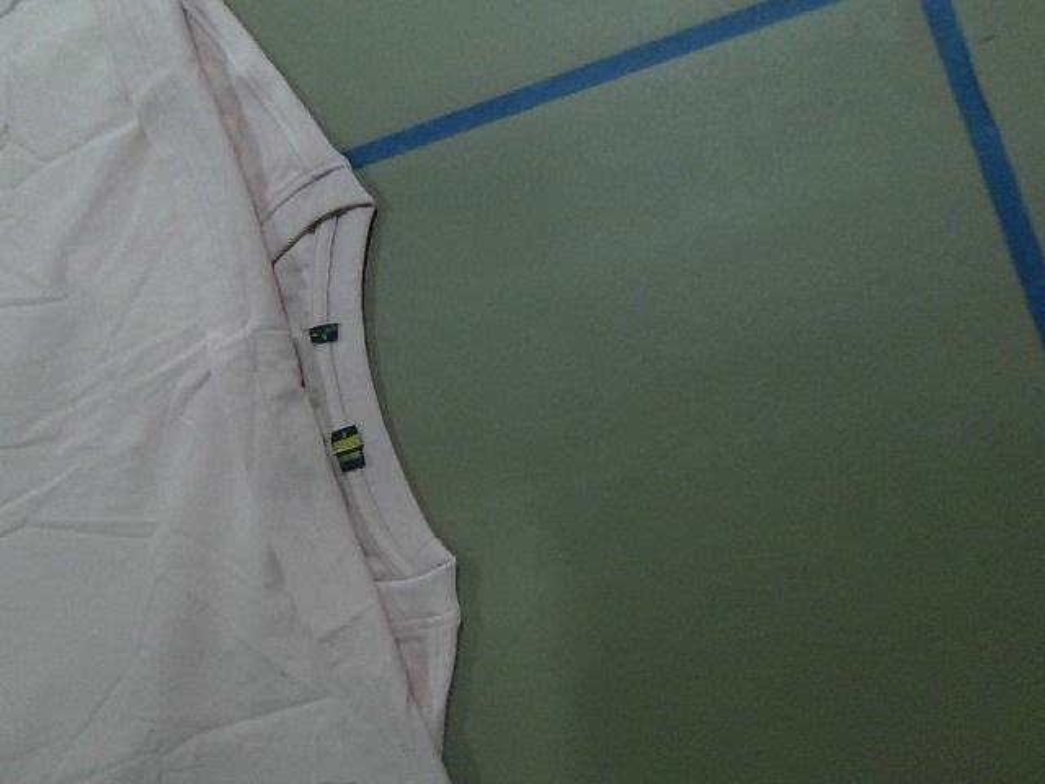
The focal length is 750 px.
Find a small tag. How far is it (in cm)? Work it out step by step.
Pixel: (346, 440)
Edge pixels: (343, 429), (354, 468)
Size in pixels = sqrt((354 - 343)**2 + (468 - 429)**2) = 41 px
True size ~ 1.7 cm
Depth = focal length * true size / size in pixels = 750 * 1.7 / 41 = 31.1 cm
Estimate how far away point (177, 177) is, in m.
0.34
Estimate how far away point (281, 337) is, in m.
0.32
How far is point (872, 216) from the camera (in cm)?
27.7
